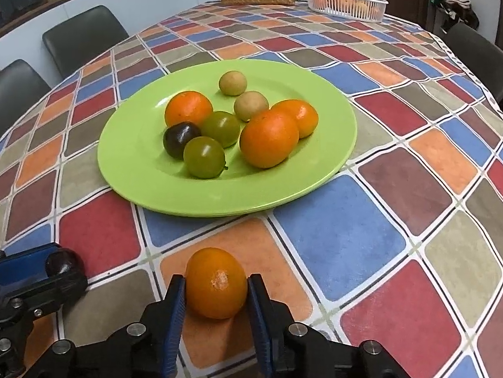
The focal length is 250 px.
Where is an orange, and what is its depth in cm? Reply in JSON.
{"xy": [215, 279], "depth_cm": 10.6}
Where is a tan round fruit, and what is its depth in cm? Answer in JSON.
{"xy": [233, 82], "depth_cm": 21.9}
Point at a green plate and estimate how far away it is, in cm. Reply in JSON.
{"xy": [133, 160], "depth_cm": 18.6}
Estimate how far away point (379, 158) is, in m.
0.167
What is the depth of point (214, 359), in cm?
11.0
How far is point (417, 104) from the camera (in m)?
0.207
